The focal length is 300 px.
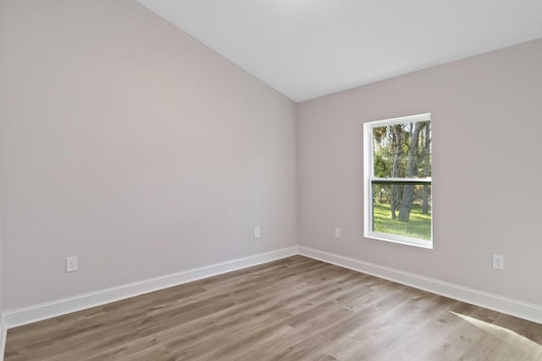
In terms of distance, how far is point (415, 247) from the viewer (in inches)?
123

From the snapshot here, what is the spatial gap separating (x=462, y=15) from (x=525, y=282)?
2213 millimetres

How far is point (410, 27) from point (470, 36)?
0.49m

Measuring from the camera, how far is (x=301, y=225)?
4.56m

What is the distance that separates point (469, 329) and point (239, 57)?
360 cm

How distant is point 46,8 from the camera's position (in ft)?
9.00

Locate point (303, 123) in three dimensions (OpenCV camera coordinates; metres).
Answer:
(0.50, -0.85, 4.49)

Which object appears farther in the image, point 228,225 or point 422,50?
point 228,225

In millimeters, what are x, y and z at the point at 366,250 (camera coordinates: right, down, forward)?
(1187, 858, 3653)

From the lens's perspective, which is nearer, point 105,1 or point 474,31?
point 474,31

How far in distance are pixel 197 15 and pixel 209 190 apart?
1.89 m

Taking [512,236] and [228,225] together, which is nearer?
[512,236]

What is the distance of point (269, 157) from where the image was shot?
4.29 m

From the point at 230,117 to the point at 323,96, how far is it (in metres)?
1.33

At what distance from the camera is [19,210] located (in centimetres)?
265

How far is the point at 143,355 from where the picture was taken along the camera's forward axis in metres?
2.12

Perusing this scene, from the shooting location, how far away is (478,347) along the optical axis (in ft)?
6.54

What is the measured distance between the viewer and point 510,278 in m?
2.44

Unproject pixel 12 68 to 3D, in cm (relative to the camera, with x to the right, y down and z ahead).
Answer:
(-208, -91, 261)

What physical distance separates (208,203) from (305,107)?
78.3 inches

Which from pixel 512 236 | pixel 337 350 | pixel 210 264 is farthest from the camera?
pixel 210 264

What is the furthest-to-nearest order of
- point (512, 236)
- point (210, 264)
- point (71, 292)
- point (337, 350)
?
point (210, 264)
point (71, 292)
point (512, 236)
point (337, 350)

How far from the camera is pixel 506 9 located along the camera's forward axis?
207 cm
